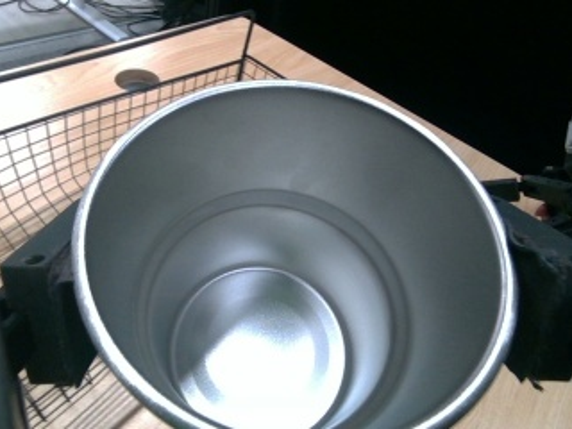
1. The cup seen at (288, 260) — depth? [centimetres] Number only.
11.6
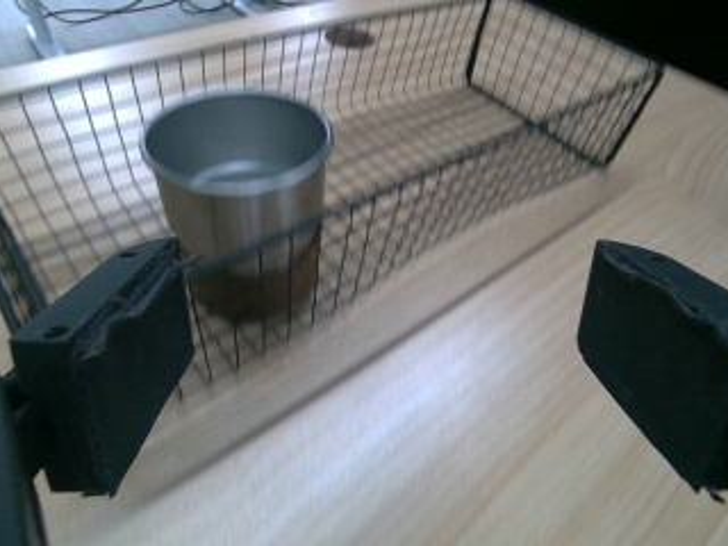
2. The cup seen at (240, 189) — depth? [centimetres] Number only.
18.1
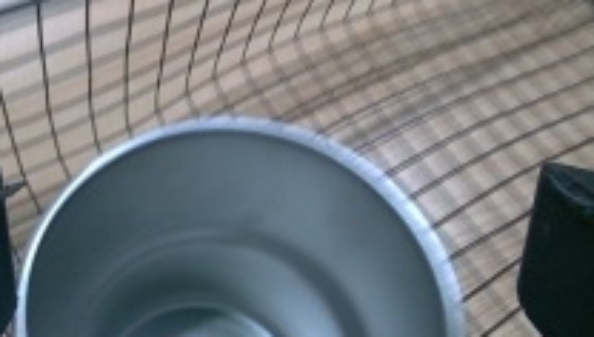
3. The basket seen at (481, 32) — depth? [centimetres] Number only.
29.3
